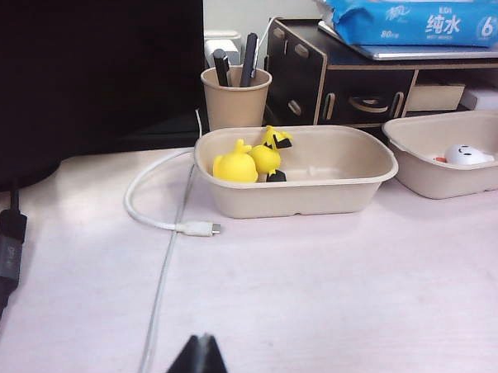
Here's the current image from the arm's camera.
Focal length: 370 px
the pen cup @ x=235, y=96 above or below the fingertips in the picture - above
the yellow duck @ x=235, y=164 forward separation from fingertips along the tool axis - 23.9 cm
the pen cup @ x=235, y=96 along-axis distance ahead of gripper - 30.6 cm
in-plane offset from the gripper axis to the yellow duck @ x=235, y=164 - right by 0.3 cm; down by 5.5 cm
